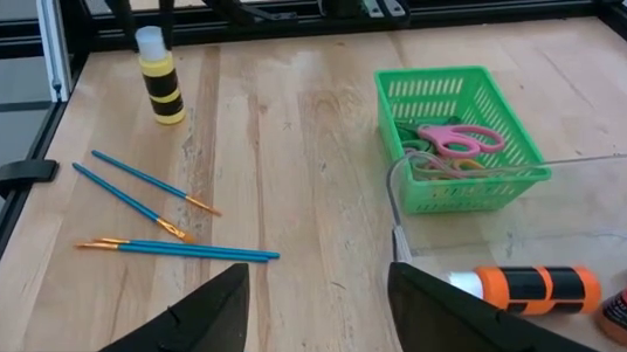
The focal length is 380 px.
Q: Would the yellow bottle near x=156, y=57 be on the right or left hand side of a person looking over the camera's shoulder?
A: left
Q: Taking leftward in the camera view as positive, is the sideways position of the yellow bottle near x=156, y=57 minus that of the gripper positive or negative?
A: positive
